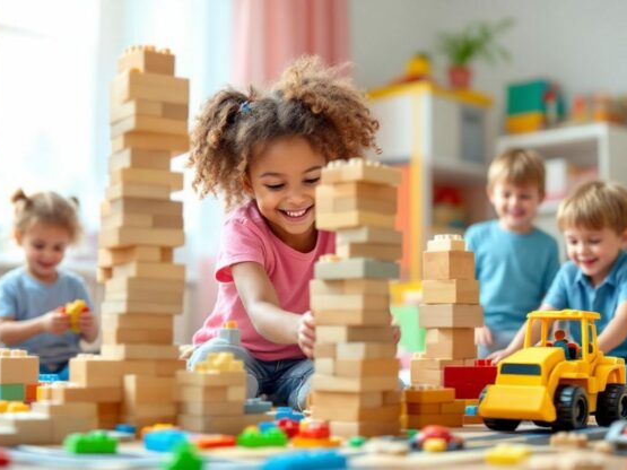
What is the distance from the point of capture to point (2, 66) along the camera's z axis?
4.26m

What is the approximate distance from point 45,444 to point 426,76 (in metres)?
3.92

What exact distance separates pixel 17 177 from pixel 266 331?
271 cm

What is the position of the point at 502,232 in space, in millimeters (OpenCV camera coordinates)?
(644, -10, 3246)

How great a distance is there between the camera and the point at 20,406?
1.67 meters

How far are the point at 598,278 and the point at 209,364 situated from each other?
1.44m

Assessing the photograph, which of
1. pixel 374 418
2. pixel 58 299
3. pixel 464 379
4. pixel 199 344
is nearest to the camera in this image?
pixel 374 418

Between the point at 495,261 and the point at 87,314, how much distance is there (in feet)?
4.38

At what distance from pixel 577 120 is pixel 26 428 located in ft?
13.2

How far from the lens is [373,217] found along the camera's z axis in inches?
57.1

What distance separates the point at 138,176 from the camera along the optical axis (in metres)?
1.51

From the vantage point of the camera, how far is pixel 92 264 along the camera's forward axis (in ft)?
13.7

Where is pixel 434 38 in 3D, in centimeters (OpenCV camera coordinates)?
(73, -118, 575)

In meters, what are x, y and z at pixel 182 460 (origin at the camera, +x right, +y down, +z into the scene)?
(-0.15, 0.25, 1.08)

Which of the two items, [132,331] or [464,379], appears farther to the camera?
[464,379]

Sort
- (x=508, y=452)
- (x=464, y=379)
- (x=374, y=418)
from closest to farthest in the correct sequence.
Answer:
(x=508, y=452), (x=374, y=418), (x=464, y=379)

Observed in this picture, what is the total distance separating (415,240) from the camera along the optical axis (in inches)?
192

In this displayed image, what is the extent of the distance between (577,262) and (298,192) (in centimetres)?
96

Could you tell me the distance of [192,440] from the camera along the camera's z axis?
4.48ft

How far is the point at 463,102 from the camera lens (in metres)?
5.09

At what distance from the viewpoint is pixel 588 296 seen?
2598 mm

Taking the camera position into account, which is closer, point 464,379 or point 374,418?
point 374,418

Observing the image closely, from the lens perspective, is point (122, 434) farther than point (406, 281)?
No
